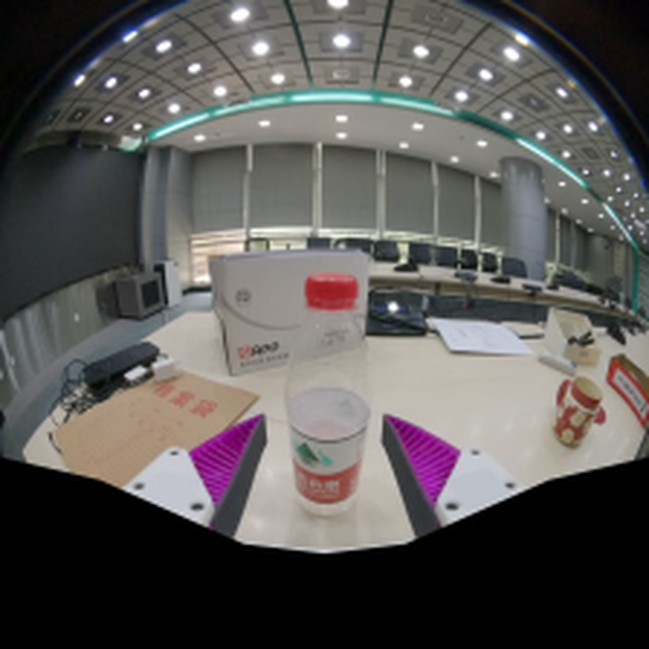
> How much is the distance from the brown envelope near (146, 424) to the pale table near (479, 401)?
The distance is about 55.6 centimeters.
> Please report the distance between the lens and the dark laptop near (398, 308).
I'd say 72.7 centimeters.
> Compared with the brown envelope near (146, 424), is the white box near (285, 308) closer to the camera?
no
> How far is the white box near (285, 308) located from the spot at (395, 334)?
Somewhere around 33.0 centimeters.
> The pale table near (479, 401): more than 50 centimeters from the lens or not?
no
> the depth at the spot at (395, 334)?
Somewhere near 66.1 centimeters.
